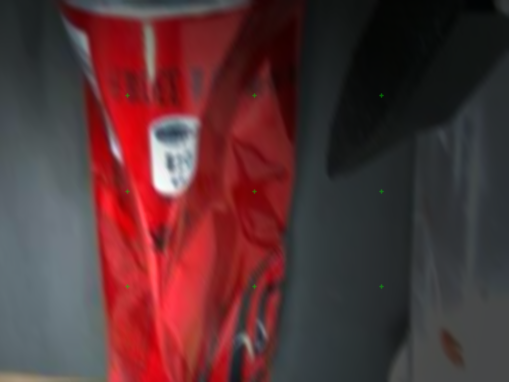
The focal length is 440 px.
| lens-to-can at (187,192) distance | 9.6 centimeters |
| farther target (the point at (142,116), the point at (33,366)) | the point at (33,366) |
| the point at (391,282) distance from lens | 19.1 centimeters |
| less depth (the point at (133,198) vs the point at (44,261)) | the point at (133,198) |
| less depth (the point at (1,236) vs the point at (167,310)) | the point at (167,310) |
